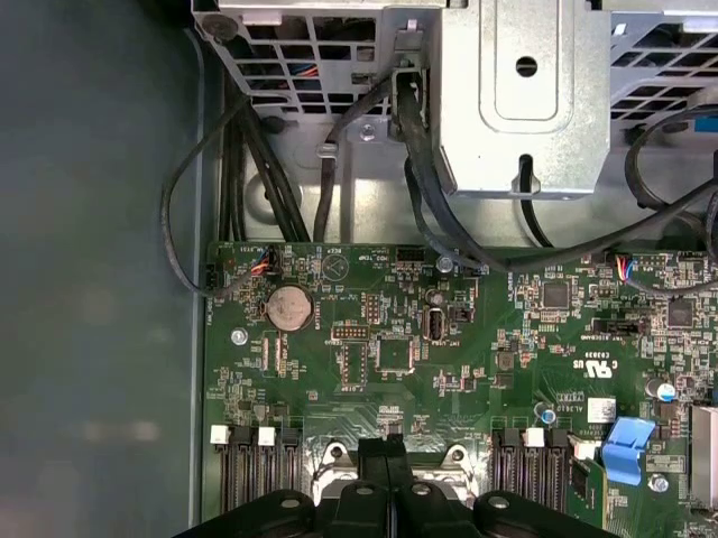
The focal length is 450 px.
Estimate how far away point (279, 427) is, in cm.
20.6
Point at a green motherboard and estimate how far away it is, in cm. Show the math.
Pixel: (348, 342)
Opposite edges: (204, 378), (711, 399)
Size in the image = √((711 - 204)² + (399 - 378)²) = 507 px
True size ≈ 23.5 cm
Distance from the camera = focal length × true size / size in the image = 450 × 23.5 / 507 = 20.9 cm
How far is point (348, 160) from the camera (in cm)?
22.2
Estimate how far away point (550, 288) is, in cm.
20.5
